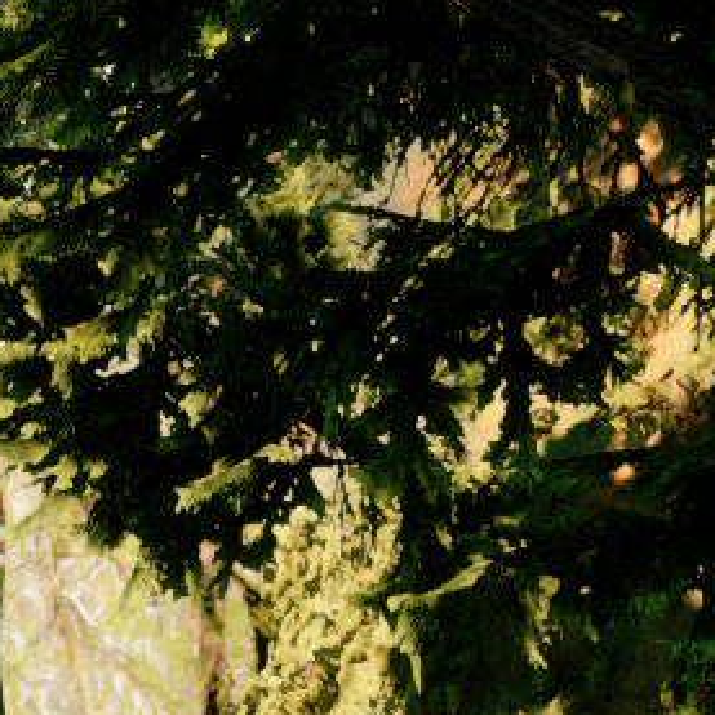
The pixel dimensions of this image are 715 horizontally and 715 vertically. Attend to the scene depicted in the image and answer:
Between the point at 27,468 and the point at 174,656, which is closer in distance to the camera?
the point at 27,468

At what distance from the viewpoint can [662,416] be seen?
7016 millimetres

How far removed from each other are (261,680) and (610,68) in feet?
25.8

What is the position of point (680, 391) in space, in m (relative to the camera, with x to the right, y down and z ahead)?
(2.24, 0.14, 6.79)

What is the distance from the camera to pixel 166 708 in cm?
908

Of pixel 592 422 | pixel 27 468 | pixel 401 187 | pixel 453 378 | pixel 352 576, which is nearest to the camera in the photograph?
pixel 27 468

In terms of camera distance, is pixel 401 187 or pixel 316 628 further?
pixel 401 187

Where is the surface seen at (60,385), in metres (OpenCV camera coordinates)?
(-1.48, 0.14, 4.04)

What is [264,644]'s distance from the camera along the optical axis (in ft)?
30.5

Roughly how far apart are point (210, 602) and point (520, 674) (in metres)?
4.16

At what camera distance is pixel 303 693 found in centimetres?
822

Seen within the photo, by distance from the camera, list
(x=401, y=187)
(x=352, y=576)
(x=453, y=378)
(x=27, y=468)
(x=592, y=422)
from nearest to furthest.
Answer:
1. (x=27, y=468)
2. (x=592, y=422)
3. (x=352, y=576)
4. (x=453, y=378)
5. (x=401, y=187)

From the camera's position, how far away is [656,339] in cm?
816

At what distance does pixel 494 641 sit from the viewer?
7.02 metres

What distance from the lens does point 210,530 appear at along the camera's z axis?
5963mm

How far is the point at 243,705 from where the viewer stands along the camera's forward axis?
29.2 ft

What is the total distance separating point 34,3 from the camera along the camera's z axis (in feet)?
7.27

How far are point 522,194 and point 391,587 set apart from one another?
8.49m

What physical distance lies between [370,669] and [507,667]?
1587mm

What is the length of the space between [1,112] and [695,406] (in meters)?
5.72

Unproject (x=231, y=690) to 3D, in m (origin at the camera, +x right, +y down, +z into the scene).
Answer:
(-1.37, 3.25, 9.12)

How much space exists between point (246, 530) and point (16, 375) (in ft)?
22.0

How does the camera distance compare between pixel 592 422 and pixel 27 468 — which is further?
pixel 592 422
